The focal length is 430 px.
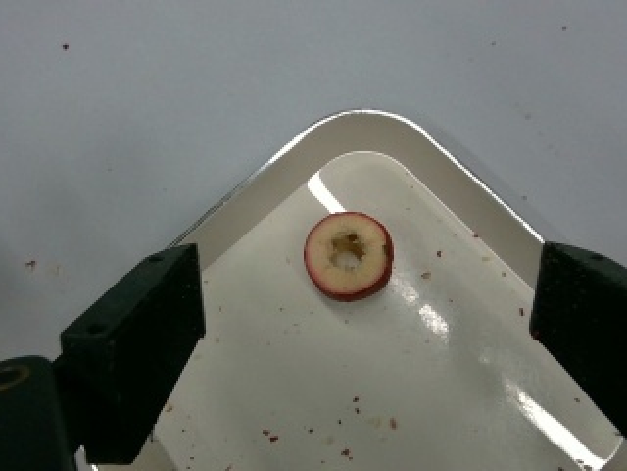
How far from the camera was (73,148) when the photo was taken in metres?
0.186

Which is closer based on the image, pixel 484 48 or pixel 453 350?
pixel 453 350

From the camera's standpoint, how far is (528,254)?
0.443ft

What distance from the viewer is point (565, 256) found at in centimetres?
8.4

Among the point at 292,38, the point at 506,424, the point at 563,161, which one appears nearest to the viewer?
the point at 506,424

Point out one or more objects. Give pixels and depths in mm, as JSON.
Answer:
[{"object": "cored hawthorn slice", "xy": [349, 256], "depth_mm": 140}, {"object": "tray floor", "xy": [385, 373], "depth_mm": 141}]

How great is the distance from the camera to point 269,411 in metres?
0.144

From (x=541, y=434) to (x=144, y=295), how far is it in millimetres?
126

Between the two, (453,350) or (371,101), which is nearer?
(453,350)

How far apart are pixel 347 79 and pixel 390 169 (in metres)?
0.045

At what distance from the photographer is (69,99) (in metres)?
0.193

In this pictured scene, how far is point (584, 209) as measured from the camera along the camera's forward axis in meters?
0.148

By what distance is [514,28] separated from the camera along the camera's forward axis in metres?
0.169

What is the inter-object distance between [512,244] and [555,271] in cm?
5.3

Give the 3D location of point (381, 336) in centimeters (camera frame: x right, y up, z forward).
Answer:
(2.3, -3.4, 14.4)

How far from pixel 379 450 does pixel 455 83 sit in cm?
13.8

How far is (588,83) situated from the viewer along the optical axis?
0.158 metres

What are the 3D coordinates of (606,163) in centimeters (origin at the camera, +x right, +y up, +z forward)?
(10.7, 2.6, 15.0)
